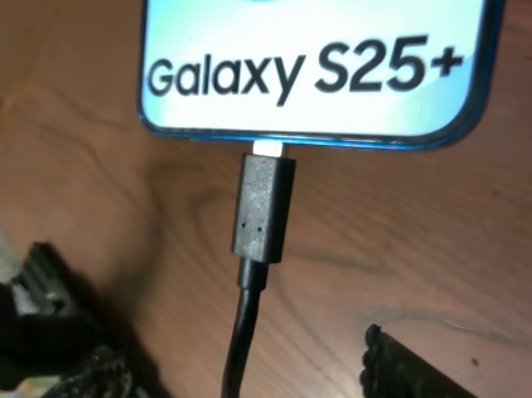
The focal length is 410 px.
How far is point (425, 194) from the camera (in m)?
0.28
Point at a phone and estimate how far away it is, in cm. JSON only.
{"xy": [337, 73], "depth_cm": 7.7}
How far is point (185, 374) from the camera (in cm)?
37.4
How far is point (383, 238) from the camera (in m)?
0.29
